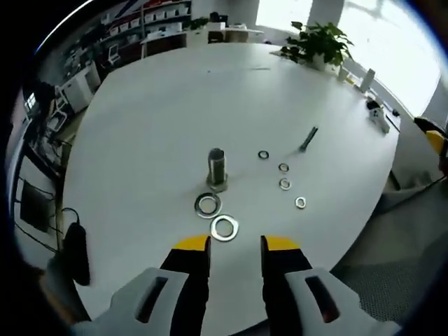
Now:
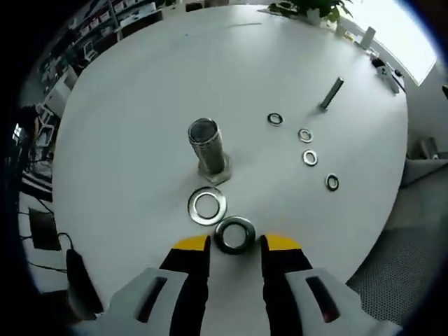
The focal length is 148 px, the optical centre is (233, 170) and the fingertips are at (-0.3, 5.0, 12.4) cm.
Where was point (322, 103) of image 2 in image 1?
[302, 145]
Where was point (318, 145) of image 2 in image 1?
[293, 176]
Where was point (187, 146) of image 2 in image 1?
[199, 162]
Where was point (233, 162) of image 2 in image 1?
[229, 179]
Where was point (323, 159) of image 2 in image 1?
[296, 186]
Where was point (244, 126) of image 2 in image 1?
[241, 157]
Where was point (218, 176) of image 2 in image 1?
[218, 186]
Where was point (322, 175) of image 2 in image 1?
[293, 197]
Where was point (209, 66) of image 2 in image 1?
[222, 105]
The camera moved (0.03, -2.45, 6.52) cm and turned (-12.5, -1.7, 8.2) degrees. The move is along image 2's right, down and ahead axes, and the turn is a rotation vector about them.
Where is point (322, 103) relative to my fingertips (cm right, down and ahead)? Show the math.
Same point in image 1: (302, 145)
Lens distortion: too large to triangulate
Depth ≈ 16.5 cm
Right of the camera ≈ 12.4 cm
Down from the camera ≈ -9.4 cm
Offset = (right, down, depth) - fingertips = (12.4, -9.4, 16.5) - (-0.3, 5.0, 12.4) = (12.7, -14.4, 4.1) cm
Between the fingers? no
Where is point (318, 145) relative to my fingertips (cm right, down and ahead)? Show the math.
Same point in image 1: (293, 176)
Lens distortion: too large to triangulate
Depth ≈ 15.2 cm
Right of the camera ≈ 10.0 cm
Down from the camera ≈ -2.9 cm
Offset = (right, down, depth) - fingertips = (10.0, -2.9, 15.2) - (-0.3, 5.0, 12.4) = (10.3, -7.9, 2.8) cm
Between the fingers? no
